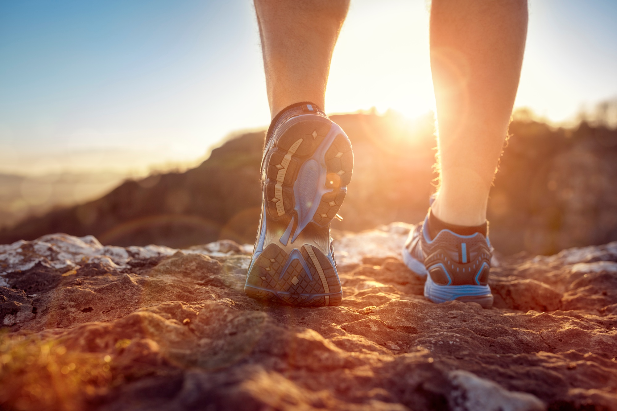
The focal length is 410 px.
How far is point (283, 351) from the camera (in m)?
0.310
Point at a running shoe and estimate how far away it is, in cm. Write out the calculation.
Location: (300, 210)
Endpoints: (288, 302), (311, 104)
Size in the image = √((311 - 288)² + (302 - 104)²) = 199 px
True size ≈ 23.0 cm
Depth = focal length × true size / size in the image = 410 × 23.0 / 199 = 47.4 cm
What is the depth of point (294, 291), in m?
0.461
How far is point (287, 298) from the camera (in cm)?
46.1
